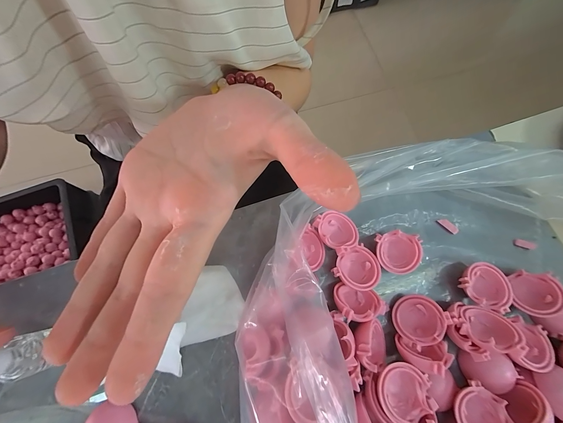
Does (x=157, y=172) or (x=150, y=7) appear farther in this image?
(x=150, y=7)

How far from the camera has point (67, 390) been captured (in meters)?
0.090

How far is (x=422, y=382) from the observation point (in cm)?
13.6

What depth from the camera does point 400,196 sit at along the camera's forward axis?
0.188 meters

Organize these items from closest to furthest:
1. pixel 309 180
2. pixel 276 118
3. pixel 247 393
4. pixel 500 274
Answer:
pixel 309 180 < pixel 276 118 < pixel 247 393 < pixel 500 274

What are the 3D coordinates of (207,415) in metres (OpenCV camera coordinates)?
(-0.046, 0.126, 0.147)

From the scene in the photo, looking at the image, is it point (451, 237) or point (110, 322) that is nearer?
point (110, 322)

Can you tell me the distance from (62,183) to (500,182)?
103.5 cm

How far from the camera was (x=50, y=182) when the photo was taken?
728 millimetres

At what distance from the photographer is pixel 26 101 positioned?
0.559ft

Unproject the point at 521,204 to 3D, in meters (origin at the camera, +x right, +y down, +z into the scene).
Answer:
(0.173, -0.005, 0.171)

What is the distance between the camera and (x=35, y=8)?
5.69 inches

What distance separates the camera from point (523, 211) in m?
0.172

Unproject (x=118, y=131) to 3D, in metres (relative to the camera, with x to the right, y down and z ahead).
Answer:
(-0.191, -0.093, 0.279)

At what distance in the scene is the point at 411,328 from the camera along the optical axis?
0.158 meters

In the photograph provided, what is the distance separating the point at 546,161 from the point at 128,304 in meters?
0.271

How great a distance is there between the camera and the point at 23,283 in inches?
6.49

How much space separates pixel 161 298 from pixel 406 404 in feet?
0.490

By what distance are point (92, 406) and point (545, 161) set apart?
34.2 centimetres

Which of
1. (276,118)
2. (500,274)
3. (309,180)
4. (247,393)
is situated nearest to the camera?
(309,180)

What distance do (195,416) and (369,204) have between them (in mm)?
183

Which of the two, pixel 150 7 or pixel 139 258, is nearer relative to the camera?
pixel 139 258

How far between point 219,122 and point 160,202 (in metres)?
0.050
